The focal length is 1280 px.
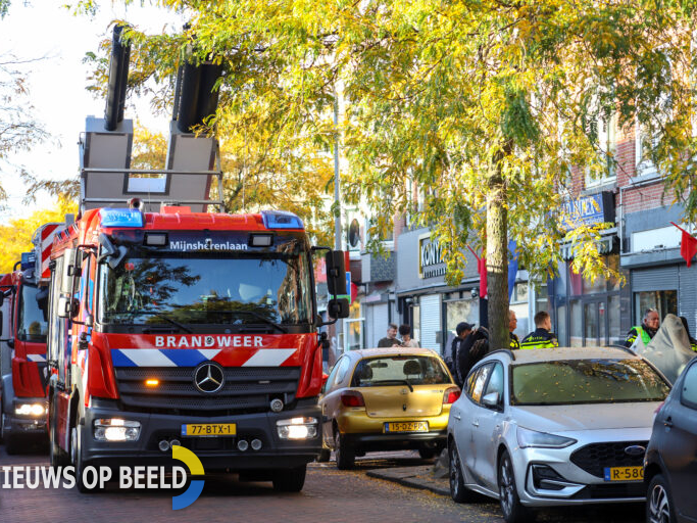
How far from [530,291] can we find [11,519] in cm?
2058

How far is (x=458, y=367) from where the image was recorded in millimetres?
17112

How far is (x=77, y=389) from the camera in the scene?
13088 mm

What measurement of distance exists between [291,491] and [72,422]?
7.89ft

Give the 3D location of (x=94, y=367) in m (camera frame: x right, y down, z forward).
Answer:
(-2.43, 1.01, 12.23)

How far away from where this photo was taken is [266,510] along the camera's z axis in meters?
11.9

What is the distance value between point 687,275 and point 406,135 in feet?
30.4

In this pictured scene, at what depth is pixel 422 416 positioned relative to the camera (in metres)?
15.9

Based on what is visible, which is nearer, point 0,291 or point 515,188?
point 515,188

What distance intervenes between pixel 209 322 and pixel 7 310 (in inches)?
415

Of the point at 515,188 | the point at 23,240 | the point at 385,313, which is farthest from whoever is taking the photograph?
the point at 23,240

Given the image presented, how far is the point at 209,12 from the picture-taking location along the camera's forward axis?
51.1 feet

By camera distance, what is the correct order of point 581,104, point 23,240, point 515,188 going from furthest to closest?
point 23,240, point 515,188, point 581,104

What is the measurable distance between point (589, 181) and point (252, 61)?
1196cm

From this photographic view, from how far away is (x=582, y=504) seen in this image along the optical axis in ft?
32.8

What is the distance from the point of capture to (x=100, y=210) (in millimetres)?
13097

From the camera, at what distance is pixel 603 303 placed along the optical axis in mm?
26120

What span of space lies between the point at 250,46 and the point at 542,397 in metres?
6.40

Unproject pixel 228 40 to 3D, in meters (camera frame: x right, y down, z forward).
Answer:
(-1.42, -2.61, 15.08)

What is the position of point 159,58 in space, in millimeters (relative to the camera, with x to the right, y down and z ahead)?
(-2362, -2534, 15972)

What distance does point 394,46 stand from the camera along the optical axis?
1475cm

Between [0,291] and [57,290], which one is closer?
[57,290]

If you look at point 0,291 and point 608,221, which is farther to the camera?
point 608,221
